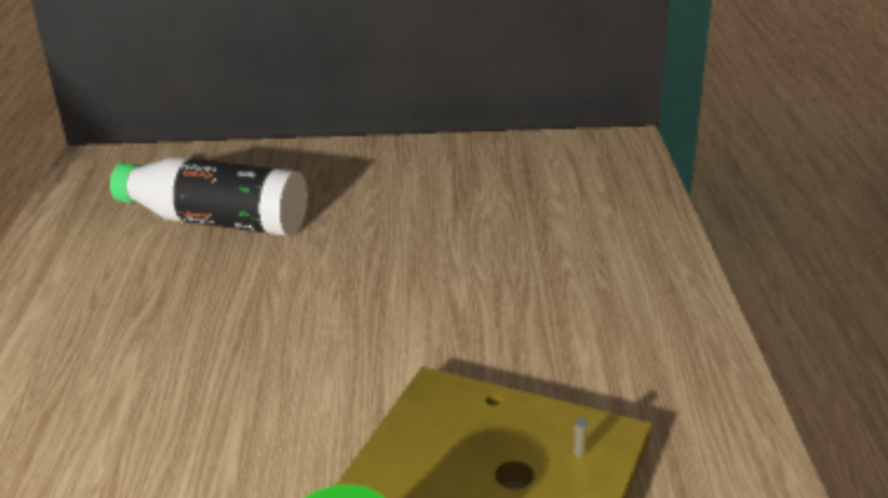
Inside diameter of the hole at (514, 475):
0.8 in
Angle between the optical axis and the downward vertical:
58 degrees
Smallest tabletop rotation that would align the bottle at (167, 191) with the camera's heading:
72 degrees
